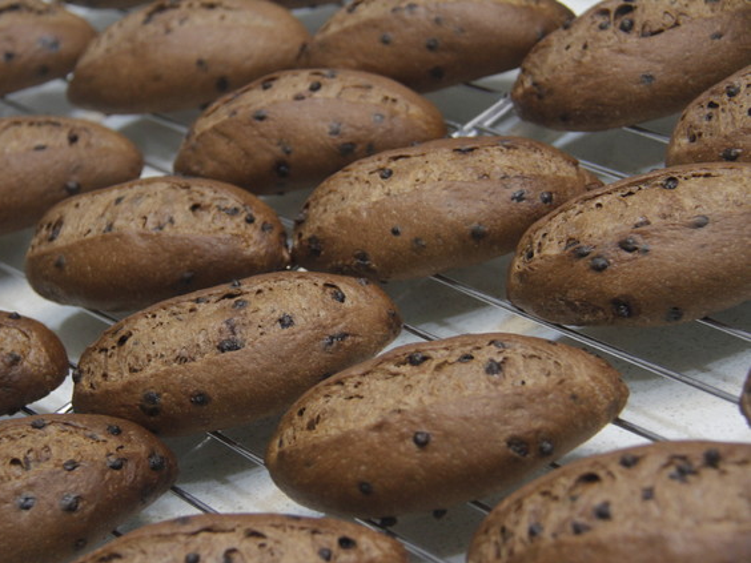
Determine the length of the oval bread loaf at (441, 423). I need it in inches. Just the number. 5.5
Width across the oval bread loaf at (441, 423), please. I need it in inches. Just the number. 2.5
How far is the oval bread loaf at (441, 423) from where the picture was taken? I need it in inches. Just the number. 23.7
